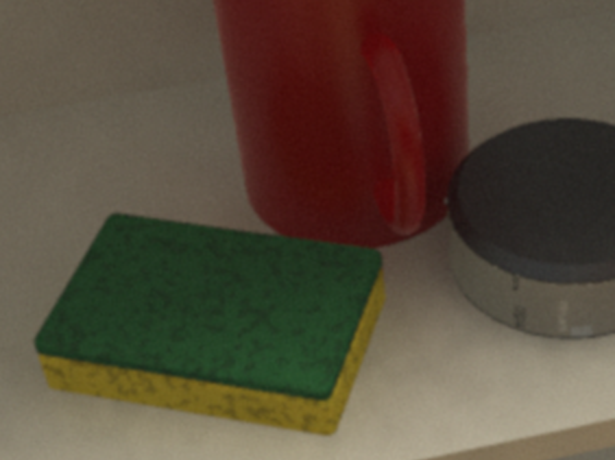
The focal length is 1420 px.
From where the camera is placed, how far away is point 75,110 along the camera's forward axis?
0.60 metres

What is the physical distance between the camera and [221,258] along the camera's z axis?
0.49 metres

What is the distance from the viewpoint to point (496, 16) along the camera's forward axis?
24.00 inches

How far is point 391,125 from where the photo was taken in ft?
1.46
